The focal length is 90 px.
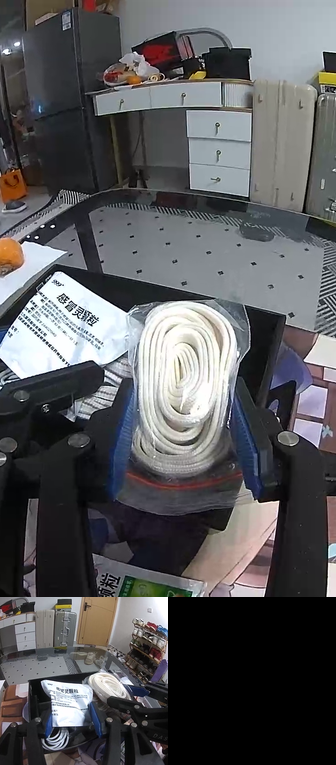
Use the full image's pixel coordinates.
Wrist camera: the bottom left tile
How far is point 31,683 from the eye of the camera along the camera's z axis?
13.3cm

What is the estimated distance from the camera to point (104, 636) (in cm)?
191.6

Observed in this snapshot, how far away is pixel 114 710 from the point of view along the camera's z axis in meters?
0.127

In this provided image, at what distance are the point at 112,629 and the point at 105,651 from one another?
1789 mm

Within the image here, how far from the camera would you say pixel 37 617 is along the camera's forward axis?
2.733 feet

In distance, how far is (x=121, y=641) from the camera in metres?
1.687

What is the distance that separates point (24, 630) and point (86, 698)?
54.30 inches

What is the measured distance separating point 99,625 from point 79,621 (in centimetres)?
46.6

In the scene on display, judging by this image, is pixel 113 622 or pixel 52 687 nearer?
pixel 52 687

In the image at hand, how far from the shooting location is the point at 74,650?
1.461 feet

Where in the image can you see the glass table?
(21, 672)

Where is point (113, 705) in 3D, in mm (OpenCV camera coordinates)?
(42, 35, 114)

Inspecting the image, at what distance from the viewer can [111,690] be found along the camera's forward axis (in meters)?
0.135

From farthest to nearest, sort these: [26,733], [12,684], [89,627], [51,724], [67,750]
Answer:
[89,627] → [12,684] → [67,750] → [51,724] → [26,733]

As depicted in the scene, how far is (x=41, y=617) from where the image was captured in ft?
2.824

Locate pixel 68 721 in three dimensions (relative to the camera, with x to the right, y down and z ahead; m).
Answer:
(-0.018, 0.048, 0.092)

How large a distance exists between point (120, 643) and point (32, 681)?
6.787 feet

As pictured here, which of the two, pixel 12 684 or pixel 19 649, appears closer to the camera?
pixel 12 684
